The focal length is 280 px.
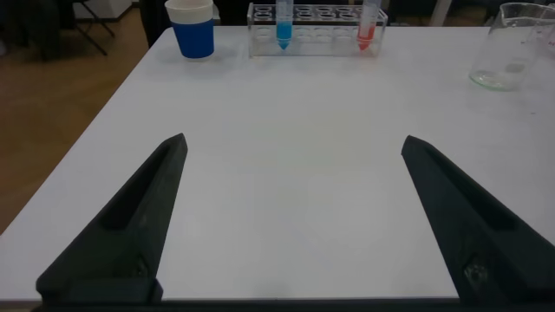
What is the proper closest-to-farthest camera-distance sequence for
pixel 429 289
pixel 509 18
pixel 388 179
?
pixel 429 289
pixel 388 179
pixel 509 18

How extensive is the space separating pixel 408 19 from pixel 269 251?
3.350m

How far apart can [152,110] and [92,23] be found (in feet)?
9.986

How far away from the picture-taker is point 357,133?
1.171 feet

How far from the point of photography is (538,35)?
1.208 ft

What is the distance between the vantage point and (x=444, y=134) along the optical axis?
1.174 ft

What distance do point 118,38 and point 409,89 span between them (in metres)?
2.696

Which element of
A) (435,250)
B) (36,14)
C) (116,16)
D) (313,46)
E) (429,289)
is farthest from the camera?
(116,16)

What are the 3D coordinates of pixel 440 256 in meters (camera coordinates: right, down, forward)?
(0.145, 0.087, 0.240)

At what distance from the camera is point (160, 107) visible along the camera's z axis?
39.6cm

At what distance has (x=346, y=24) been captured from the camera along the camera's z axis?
49.3 centimetres

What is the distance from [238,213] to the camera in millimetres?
270

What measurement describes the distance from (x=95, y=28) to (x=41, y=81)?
3.316 feet

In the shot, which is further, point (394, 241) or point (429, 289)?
point (394, 241)

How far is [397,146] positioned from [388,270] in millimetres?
164

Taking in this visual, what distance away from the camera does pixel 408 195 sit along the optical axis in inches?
11.29

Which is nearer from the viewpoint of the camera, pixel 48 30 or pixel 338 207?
pixel 338 207

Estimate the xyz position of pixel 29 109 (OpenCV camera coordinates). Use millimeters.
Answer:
(-1441, -271, 1648)

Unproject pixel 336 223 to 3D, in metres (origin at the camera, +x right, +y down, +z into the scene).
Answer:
(0.061, 0.064, 0.263)

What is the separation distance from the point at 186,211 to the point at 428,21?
337.5cm

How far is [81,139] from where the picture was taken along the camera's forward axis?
0.346 m

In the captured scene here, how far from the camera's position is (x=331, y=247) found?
0.246 m

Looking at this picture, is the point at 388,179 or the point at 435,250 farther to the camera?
the point at 388,179
